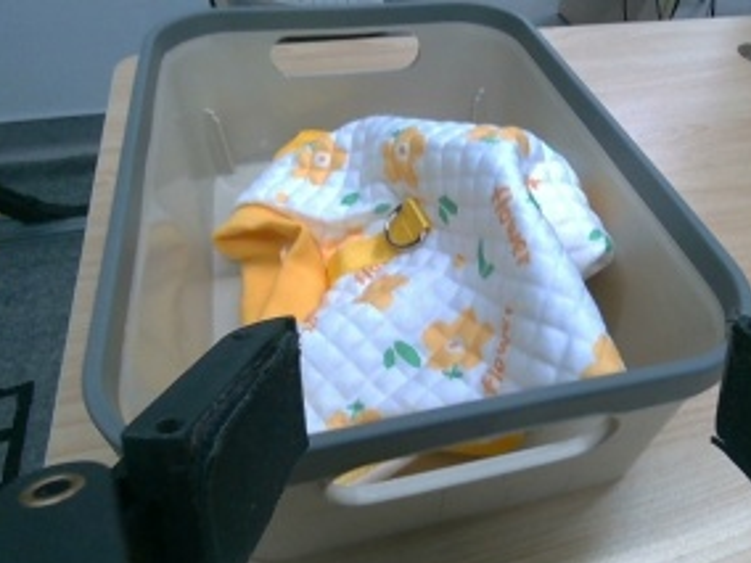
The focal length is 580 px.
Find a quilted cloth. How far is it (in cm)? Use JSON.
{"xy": [458, 323], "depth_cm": 21.9}
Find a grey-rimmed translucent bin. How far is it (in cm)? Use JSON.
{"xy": [453, 62], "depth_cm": 34.1}
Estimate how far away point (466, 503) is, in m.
0.197
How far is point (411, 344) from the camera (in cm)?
21.7
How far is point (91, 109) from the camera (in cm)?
129.5
